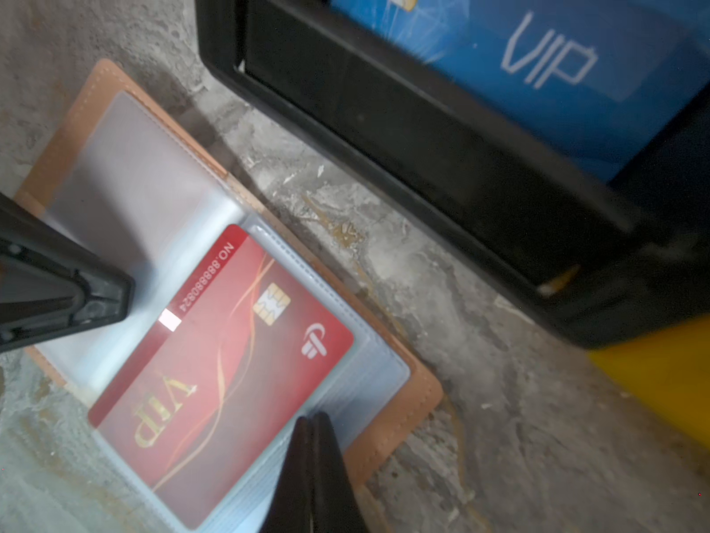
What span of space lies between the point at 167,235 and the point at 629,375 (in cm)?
13.3

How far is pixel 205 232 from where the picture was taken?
10.1cm

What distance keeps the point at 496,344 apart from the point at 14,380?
19.8 centimetres

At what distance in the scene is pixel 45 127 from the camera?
11.4 cm

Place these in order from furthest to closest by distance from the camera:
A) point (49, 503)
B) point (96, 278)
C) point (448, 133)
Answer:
point (49, 503)
point (96, 278)
point (448, 133)

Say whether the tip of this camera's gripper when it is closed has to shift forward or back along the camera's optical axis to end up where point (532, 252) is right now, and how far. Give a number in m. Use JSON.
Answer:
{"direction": "back", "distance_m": 0.025}

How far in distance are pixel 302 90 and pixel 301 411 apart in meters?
0.09

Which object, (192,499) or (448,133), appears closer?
(448,133)

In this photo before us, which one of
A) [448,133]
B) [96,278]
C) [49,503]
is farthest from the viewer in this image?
[49,503]

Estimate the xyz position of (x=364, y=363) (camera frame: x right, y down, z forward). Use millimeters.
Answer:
(2, 29, 97)

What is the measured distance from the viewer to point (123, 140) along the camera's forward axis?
0.10 m

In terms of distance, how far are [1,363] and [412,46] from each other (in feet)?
0.68

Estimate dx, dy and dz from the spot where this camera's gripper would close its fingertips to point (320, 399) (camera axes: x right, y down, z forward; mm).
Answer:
(4, -9, 2)

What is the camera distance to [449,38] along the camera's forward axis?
9.0 cm

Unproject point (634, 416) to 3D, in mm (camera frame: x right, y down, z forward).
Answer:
(79, 40, 101)

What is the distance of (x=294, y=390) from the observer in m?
0.10

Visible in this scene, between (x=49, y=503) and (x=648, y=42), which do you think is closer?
(x=648, y=42)

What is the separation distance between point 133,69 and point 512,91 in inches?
5.62

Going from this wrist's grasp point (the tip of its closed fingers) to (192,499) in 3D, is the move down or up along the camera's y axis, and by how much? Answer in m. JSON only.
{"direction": "down", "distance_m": 0.026}

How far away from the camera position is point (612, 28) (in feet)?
0.27

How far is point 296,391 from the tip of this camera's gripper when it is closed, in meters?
0.01

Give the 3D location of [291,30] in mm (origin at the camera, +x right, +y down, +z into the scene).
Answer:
(-15, -51, 66)

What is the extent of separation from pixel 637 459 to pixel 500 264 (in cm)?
7.8

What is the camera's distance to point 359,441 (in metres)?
0.10

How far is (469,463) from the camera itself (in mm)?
102

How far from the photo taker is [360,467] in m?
0.10

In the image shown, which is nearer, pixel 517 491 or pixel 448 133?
pixel 448 133
